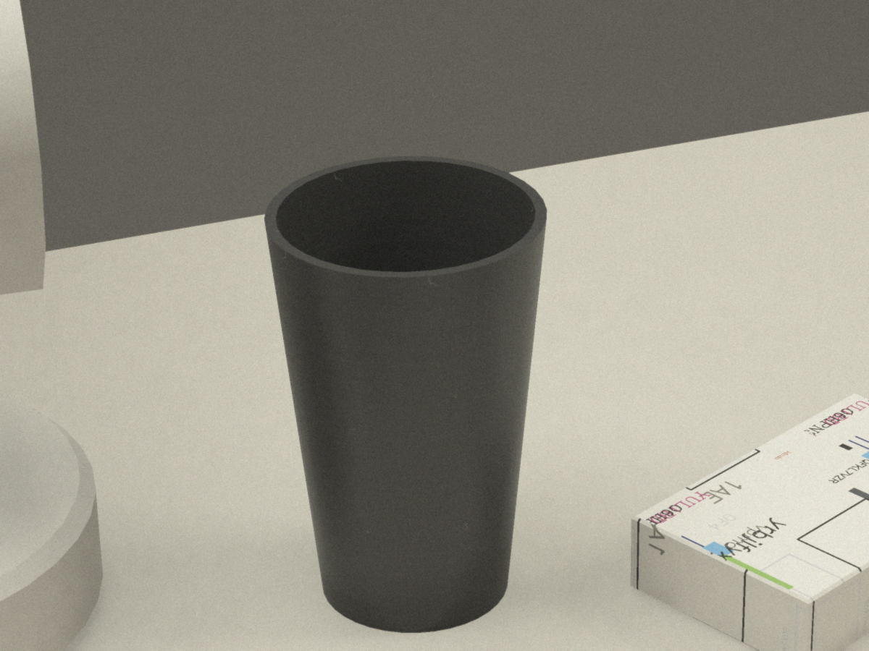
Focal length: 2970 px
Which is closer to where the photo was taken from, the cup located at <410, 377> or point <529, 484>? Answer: the cup located at <410, 377>
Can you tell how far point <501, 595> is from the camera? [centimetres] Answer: 81 cm
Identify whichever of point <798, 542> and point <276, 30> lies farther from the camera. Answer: point <276, 30>
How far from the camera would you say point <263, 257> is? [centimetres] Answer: 100 cm
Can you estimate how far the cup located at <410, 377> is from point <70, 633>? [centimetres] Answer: 12 cm
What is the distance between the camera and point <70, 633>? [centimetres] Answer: 79 cm
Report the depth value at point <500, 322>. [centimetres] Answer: 75 cm
